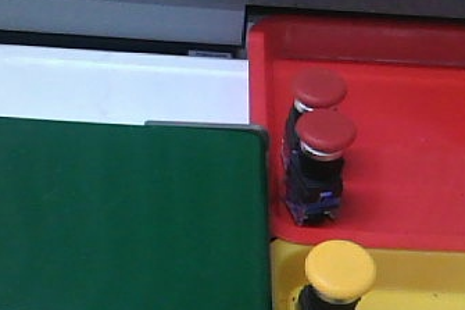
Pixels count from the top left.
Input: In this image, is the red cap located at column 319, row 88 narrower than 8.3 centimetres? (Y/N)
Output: Y
